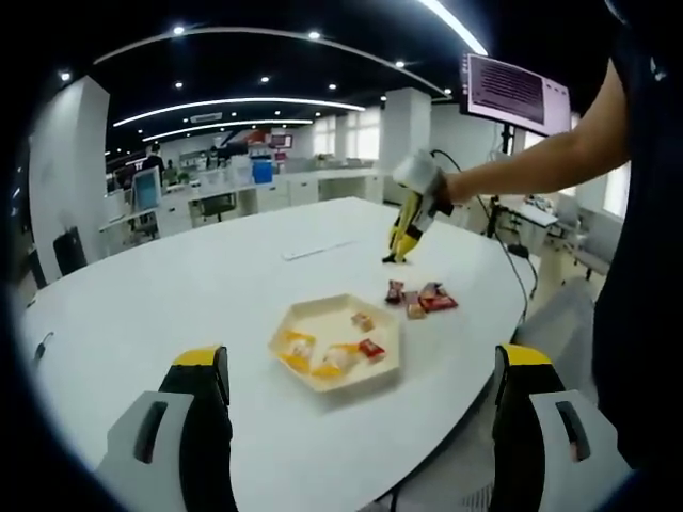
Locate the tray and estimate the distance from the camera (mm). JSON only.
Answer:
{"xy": [390, 342], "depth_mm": 360}

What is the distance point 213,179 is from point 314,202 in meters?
1.298

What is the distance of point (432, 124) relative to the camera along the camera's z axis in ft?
14.445

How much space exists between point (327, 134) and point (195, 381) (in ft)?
21.621

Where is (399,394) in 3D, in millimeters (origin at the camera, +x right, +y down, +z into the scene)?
(61, 202, 276)

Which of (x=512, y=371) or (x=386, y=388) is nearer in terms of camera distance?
(x=512, y=371)

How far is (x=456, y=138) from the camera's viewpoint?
13.378ft

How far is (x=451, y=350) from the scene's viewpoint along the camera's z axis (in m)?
0.348

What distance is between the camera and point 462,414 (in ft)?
0.760

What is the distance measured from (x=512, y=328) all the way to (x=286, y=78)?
5.206m

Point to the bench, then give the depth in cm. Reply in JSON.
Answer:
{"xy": [192, 293], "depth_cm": 45.7}

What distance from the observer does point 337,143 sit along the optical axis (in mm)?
5716

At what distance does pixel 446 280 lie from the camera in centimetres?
56.8

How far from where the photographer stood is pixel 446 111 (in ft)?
13.230

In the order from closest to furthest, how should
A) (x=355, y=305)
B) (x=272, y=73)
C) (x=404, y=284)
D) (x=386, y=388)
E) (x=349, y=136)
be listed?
1. (x=386, y=388)
2. (x=355, y=305)
3. (x=404, y=284)
4. (x=272, y=73)
5. (x=349, y=136)

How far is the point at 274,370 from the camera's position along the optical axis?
0.303 m

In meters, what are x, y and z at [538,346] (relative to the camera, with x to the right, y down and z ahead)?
(0.324, 0.165, 0.280)

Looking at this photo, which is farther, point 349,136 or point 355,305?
point 349,136

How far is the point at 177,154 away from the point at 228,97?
283.4 centimetres
